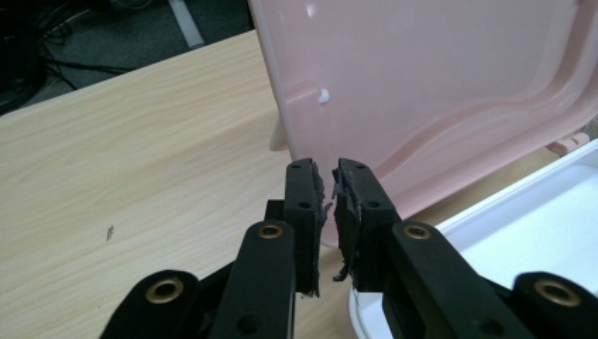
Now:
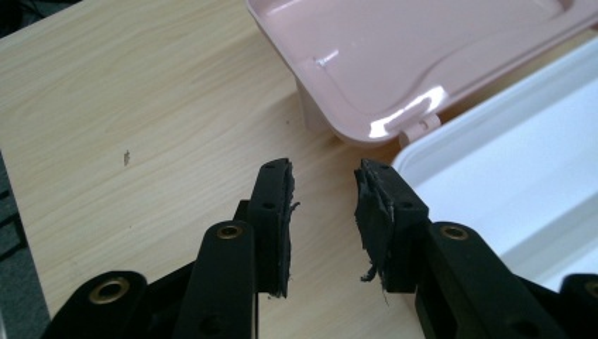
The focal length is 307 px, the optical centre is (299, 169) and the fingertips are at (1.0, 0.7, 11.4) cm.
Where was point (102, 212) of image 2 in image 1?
[73, 289]
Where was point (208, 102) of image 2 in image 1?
[198, 183]
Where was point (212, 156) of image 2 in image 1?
[194, 237]
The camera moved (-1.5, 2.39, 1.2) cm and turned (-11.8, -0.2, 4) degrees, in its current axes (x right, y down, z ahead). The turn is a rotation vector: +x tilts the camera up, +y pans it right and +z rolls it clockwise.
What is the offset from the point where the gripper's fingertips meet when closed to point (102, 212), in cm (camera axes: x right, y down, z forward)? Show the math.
In image 1: (73, 289)
Lens distortion: small
Corrected for the turn = (73, 289) rotated by (11.8, 0.2, -4) degrees = (94, 235)
Disparity in y = 235 − 212 = 23 px
Pixels from centre = 235 − 169 = 66 px
Depth = (focal length × move down − pixels from centre × move ahead) / disparity = (307 × 2.39 − 66 × 1.2) / 23 = (733.73 − 79.2) / 23 = 654.53 / 23 = 28.5 cm
Right of the camera = (x − centre x) × depth / focal length = (102 − 299) × 28.5 / 307 = -18.3 cm
Down from the camera = (y − centre y) × depth / focal length = (212 − 169) × 28.5 / 307 = 4.0 cm
From the fingertips = (right, down, depth) − fingertips = (-18.3, 4.0, 28.5) − (1.0, 0.7, 11.4) = (-19.3, 3.3, 17.1) cm
If I closed now, would that point be between the fingertips? no
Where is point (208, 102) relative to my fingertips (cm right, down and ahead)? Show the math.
In image 1: (198, 183)
Lens distortion: small
Corrected for the turn = (198, 183) rotated by (11.8, 0.2, -4) degrees = (197, 127)
Disparity in y = 127 − 102 = 25 px
Pixels from centre = 127 − 169 = -42 px
Depth = (focal length × move down − pixels from centre × move ahead) / disparity = (307 × 2.39 − (-42) × 1.2) / 25 = (733.73 − (-50.4)) / 25 = 784.13 / 25 = 31.4 cm
Right of the camera = (x − centre x) × depth / focal length = (208 − 299) × 31.4 / 307 = -9.3 cm
Down from the camera = (y − centre y) × depth / focal length = (102 − 169) × 31.4 / 307 = -6.9 cm
From the fingertips = (right, down, depth) − fingertips = (-9.3, -6.9, 31.4) − (1.0, 0.7, 11.4) = (-10.3, -7.6, 20.0) cm
If I closed now, would that point be between the fingertips? no
